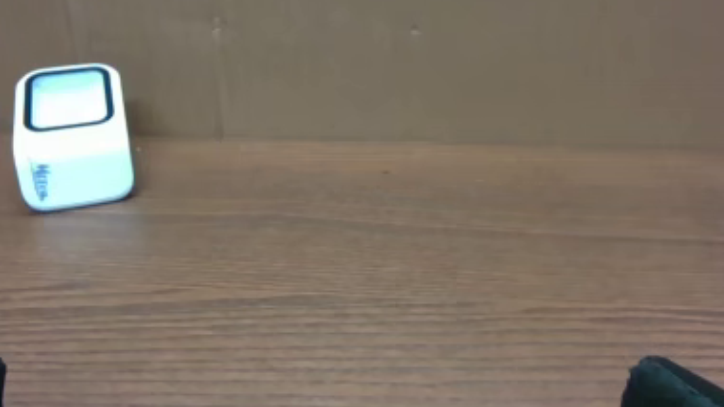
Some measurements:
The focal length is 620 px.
Q: In three-dimensional space, how far apart are pixel 41,281 and pixel 497,312?
A: about 30.8cm
Q: Need depth of pixel 497,312 from the camera.
A: about 40.4cm
Q: Depth order question: does pixel 176,140 come after pixel 81,199 going away from the camera?
A: yes
Q: How much distance separates the camera from pixel 677,214?
A: about 51.5cm
Q: Estimate depth: pixel 554,199.
A: about 53.5cm
Q: Need the closer of pixel 41,281 and pixel 211,398 to the camera.
A: pixel 211,398
